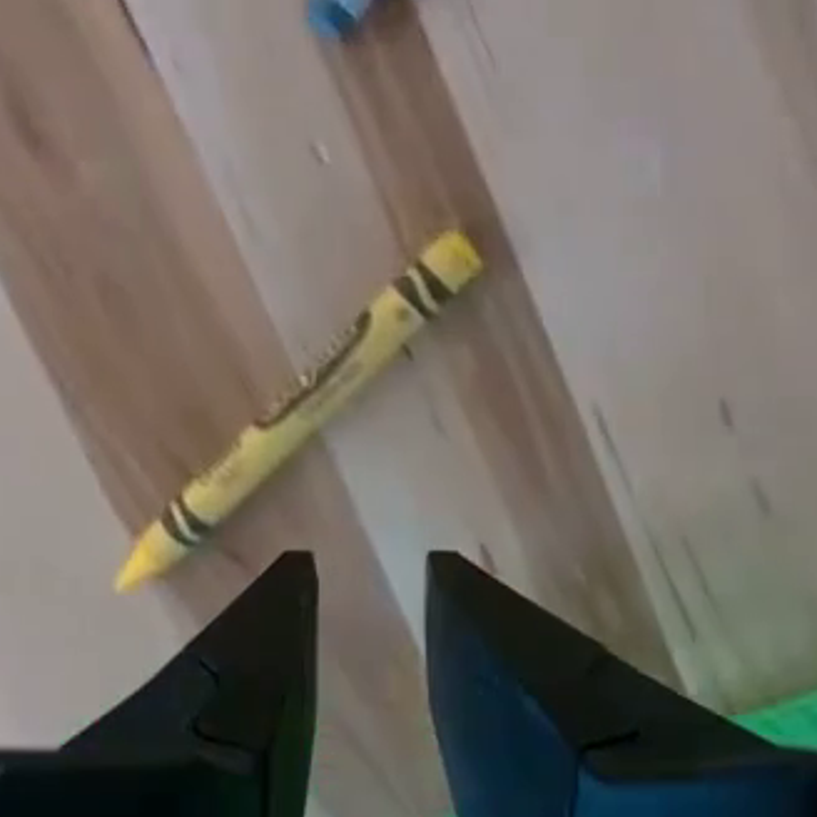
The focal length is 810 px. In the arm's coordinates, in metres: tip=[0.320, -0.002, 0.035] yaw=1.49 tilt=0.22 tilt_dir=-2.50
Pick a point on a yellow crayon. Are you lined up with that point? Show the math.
Yellow crayon: at (407, 305)
Going straight down, the gripper lands at: (393, 509)
Offset right in the picture ~ 0.002 m
Offset up in the picture ~ 0.038 m
Picture right, in the arm's axes = (cos(yaw), sin(yaw)) = (cos(1.49), sin(1.49)) = (0.081, 0.997)
Picture up, in the arm's axes = (-sin(yaw), cos(yaw)) = (-0.997, 0.081)
Move = offset right * picture right + offset up * picture up = 0.002 * (0.081, 0.997) + 0.038 * (-0.997, 0.081) = (-0.038, 0.005) m
New position = tip + move = (0.320, -0.002) + (-0.038, 0.005) = (0.282, 0.003) m
Distance to move = sqrt((-0.038)**2 + 0.005**2) = 0.038 m
Lined up (within 0.02 m)? 0.038 >= 0.02, so no
